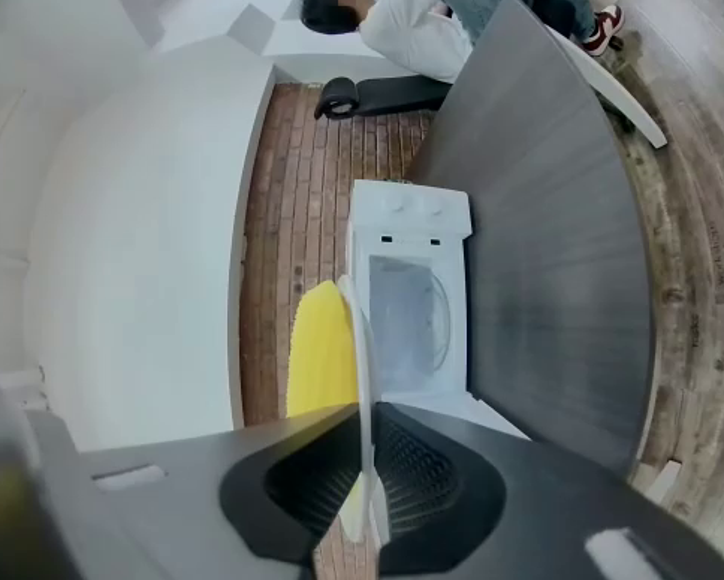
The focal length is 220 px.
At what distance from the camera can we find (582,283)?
0.202 meters

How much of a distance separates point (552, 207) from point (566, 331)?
0.169 metres

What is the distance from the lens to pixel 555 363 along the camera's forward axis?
23.2 cm

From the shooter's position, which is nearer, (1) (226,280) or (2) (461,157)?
(2) (461,157)

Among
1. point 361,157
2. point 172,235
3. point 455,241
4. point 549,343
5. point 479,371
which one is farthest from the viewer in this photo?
point 361,157

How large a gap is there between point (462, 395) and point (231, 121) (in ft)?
4.197

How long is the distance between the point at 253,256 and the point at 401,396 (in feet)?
2.540

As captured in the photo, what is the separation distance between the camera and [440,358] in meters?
0.458

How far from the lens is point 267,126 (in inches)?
36.57

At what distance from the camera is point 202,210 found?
0.741m

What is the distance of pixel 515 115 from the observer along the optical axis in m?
0.283

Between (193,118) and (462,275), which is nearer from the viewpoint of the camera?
(462,275)

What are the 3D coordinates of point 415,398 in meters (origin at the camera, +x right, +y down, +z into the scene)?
(0.106, 0.219, 0.419)

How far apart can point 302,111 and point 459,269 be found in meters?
1.115

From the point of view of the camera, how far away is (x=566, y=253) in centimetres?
22.5

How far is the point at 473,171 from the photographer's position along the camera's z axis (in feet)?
1.386

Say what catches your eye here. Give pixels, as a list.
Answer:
- plate (362,365)

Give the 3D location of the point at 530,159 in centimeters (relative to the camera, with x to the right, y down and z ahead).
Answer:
(25.7, -20.6, 26.9)
